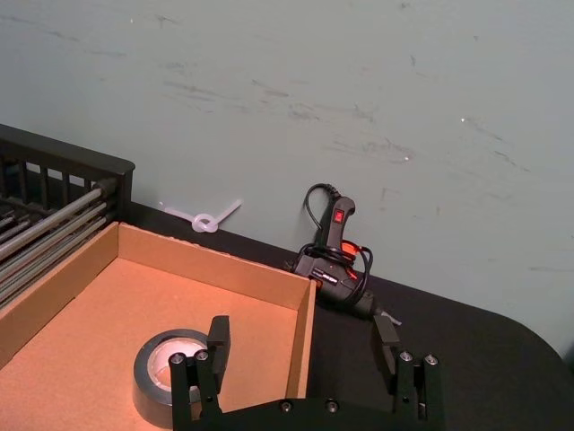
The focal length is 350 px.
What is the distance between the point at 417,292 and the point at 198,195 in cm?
28.7

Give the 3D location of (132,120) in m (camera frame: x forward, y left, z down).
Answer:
(0.402, 0.180, -0.114)

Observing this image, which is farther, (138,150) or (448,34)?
(138,150)

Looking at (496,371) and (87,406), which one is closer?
(87,406)

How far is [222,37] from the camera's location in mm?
343

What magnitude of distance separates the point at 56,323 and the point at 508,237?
1.421ft

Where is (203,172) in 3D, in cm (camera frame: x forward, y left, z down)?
(41.1, 10.0, -5.6)

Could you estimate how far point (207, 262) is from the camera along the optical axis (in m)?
0.337

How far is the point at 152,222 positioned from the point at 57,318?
16.7 centimetres

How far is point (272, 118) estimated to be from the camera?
0.367 m

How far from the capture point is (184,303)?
31.8 centimetres

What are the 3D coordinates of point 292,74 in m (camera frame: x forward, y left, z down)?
(0.345, -0.004, -0.144)

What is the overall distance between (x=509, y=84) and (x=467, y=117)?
0.138 feet

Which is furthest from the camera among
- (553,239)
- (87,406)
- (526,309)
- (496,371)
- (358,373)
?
(526,309)

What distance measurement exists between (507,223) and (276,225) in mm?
251

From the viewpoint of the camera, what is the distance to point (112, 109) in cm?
40.1

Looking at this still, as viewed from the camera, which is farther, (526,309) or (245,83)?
(526,309)

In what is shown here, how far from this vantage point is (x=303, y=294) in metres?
0.337

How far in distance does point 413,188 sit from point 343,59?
0.482 feet

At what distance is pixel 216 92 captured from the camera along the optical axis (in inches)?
14.47

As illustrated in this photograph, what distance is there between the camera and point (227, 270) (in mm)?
337

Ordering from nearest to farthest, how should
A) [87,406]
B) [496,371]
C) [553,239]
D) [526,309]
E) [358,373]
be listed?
[87,406], [358,373], [496,371], [553,239], [526,309]

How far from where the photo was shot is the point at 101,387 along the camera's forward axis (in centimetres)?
23.4
